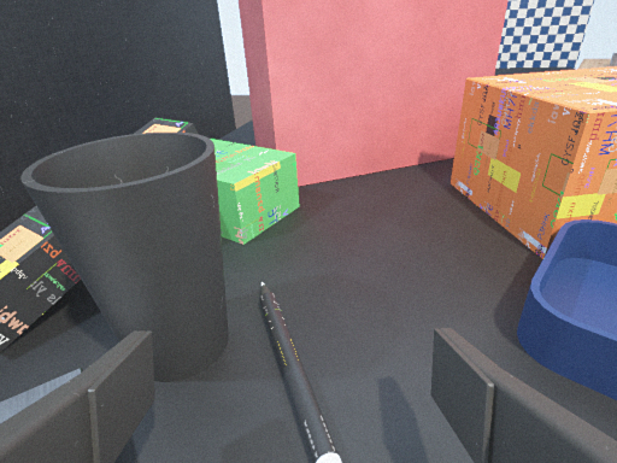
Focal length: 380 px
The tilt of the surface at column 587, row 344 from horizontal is 90 deg.
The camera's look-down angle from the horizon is 30 deg.
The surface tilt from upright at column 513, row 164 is 0 deg.
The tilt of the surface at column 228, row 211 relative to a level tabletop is 90 deg.
